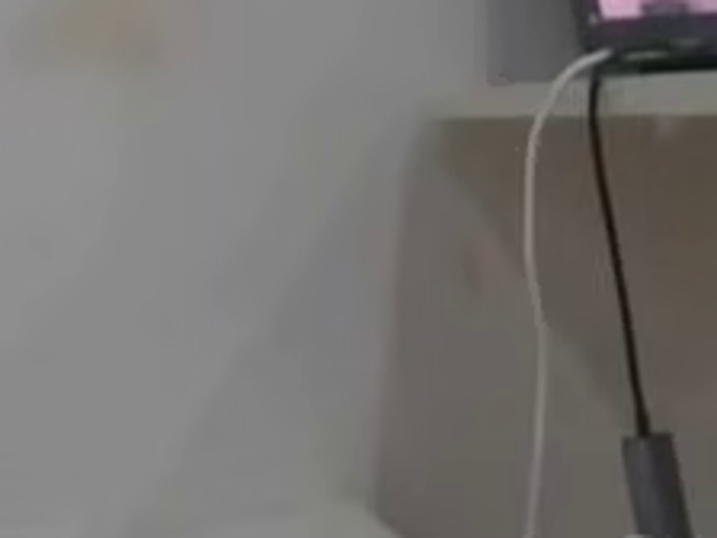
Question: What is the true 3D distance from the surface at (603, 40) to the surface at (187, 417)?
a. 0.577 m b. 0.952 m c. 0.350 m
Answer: c

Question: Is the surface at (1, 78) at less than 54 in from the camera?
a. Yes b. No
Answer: a

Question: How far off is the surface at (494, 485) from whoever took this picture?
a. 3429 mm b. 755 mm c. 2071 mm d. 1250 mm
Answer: b

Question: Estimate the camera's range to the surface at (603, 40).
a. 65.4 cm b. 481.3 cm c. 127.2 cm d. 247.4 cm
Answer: a

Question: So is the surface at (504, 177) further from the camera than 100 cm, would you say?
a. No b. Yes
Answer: a

